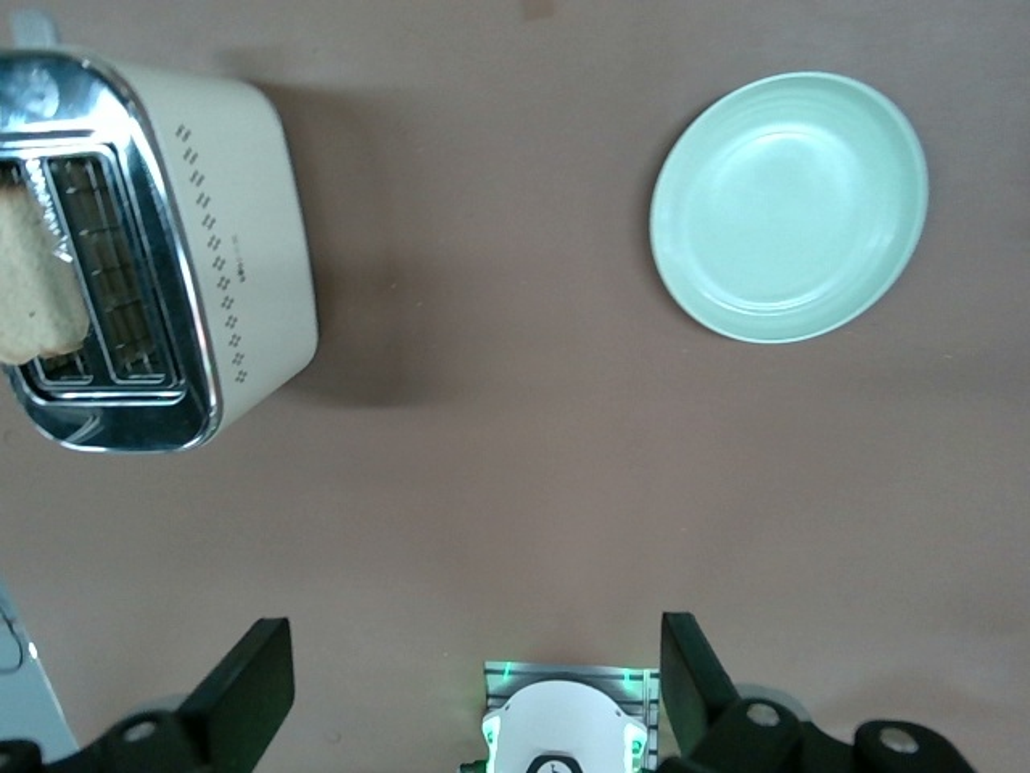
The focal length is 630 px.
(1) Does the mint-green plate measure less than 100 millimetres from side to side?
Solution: no
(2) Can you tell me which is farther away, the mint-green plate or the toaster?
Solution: the mint-green plate
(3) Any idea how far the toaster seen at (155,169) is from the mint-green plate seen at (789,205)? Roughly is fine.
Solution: about 437 millimetres
